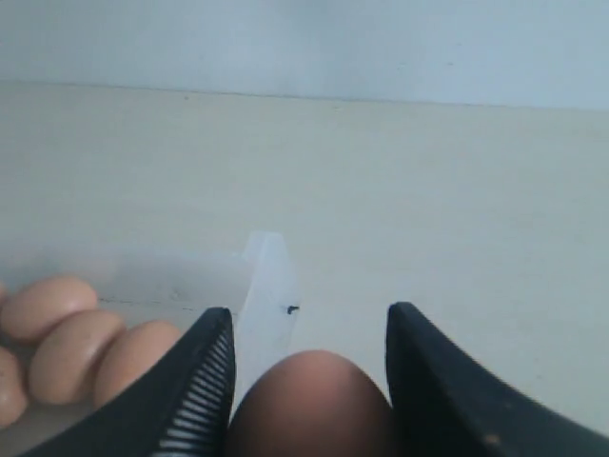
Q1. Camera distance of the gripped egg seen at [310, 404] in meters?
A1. approx. 0.080 meters

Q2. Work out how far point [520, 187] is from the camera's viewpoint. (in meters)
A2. approx. 0.365 meters

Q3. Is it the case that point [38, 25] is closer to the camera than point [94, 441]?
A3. no

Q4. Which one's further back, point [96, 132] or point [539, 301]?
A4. point [96, 132]

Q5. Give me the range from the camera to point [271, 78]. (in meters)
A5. approx. 0.470 meters

